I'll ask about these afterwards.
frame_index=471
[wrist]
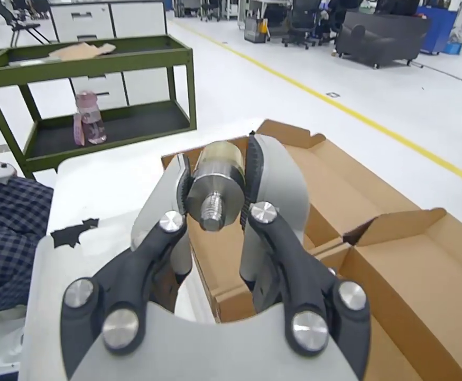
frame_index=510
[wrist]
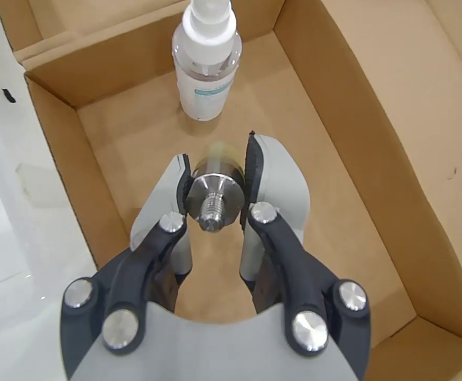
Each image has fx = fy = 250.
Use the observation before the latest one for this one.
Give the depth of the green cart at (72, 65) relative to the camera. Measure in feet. approximately 2.3 feet
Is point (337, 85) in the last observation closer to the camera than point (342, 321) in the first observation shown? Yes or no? no
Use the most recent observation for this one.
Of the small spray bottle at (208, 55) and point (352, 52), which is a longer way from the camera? point (352, 52)
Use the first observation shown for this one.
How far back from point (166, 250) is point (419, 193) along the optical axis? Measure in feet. approximately 4.5 feet
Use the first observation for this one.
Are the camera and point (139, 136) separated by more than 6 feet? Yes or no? no
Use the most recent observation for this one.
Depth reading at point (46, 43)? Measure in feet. approximately 0.5 feet
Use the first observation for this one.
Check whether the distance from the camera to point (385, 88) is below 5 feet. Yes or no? no
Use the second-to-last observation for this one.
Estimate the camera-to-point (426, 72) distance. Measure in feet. approximately 11.2 feet
